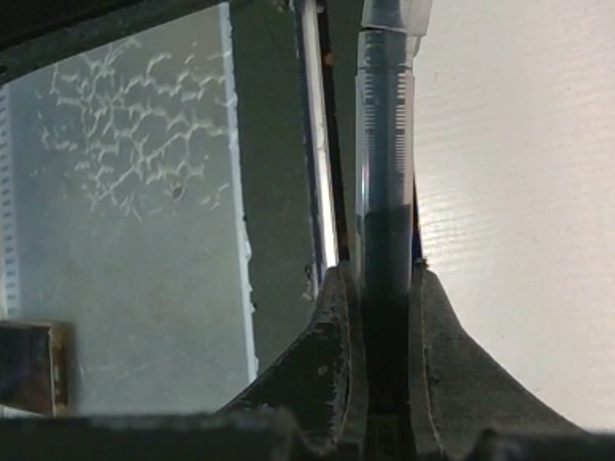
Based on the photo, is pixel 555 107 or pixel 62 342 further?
pixel 62 342

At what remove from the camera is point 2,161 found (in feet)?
2.216

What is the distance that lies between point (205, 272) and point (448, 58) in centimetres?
21.1

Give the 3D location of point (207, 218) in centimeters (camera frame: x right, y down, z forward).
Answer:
(-5.9, -0.8, 43.1)

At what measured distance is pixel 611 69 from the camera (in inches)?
9.53

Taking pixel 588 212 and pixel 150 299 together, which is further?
pixel 150 299

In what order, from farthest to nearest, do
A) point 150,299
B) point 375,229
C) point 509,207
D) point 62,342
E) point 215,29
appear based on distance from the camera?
point 62,342 → point 150,299 → point 215,29 → point 509,207 → point 375,229

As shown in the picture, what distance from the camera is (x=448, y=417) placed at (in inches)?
2.86

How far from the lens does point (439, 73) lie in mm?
302

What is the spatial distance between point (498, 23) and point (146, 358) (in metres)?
0.333

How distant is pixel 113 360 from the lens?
0.526 meters

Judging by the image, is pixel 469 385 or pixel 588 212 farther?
pixel 588 212

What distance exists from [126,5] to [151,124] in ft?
1.304

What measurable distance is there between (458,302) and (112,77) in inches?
13.20

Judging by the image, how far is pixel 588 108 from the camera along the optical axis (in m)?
0.250

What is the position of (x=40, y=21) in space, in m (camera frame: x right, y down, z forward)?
(-0.032, -0.026, 0.088)

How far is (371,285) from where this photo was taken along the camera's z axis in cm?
11.6

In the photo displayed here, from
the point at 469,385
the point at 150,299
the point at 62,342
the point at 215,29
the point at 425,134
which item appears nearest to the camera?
the point at 469,385

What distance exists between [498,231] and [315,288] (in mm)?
112

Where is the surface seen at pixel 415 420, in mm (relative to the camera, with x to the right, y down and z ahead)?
(12, 20, 72)

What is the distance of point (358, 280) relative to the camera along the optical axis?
12.0 centimetres

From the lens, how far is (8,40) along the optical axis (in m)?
0.087

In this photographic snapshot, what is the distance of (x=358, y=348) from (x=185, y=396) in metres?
0.380
